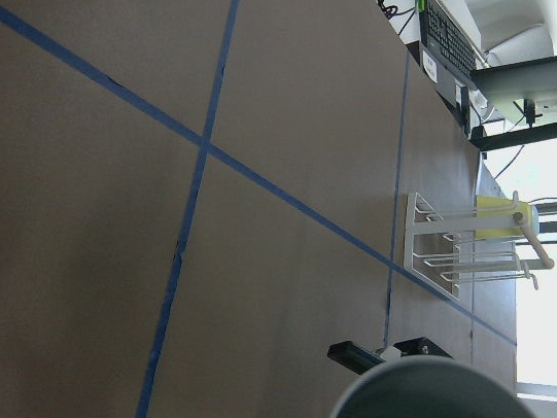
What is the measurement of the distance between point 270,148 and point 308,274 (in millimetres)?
148

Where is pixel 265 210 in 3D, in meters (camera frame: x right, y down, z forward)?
(-0.014, 0.002, 0.491)

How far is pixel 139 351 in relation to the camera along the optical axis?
1.174 feet

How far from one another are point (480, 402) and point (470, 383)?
0.036 feet

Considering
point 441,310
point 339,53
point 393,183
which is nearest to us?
point 339,53

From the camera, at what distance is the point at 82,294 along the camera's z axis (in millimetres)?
328

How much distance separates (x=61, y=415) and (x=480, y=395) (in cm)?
25.3

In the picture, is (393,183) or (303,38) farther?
(393,183)

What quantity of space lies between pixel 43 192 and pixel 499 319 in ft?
3.751

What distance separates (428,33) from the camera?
120.9 centimetres

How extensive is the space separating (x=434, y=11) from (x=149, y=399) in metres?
1.236

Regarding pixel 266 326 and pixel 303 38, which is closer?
pixel 266 326

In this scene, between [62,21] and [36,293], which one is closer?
[36,293]

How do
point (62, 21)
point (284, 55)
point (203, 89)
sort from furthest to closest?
point (284, 55) → point (203, 89) → point (62, 21)

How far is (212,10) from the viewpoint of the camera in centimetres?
45.9

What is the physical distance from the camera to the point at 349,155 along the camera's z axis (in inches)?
25.43

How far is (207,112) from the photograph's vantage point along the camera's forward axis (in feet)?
1.445

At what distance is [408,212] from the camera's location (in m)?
0.780

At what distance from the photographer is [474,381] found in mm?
209

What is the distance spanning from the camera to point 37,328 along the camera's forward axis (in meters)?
0.302

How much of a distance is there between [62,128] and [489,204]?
67.7cm

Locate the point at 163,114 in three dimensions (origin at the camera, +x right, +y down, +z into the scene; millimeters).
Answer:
(-95, -78, 399)

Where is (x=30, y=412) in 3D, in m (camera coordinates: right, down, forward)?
(-0.152, 0.124, 0.293)
